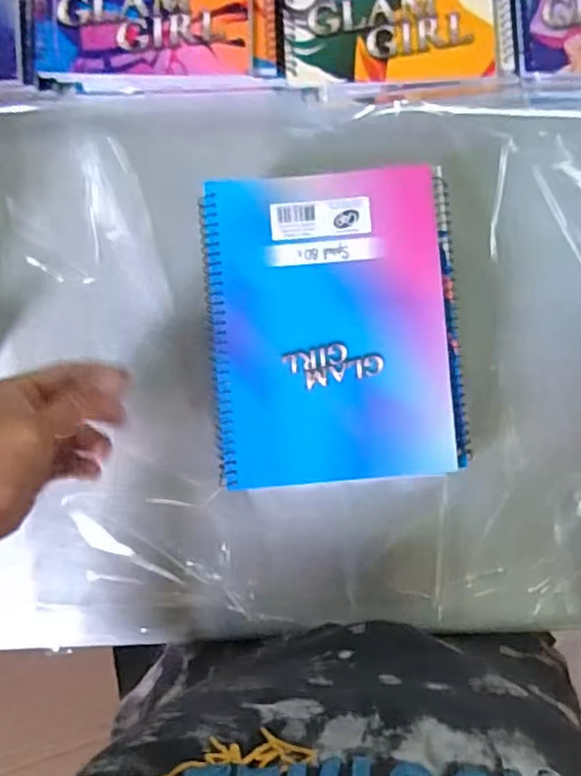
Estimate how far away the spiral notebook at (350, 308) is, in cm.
40.4
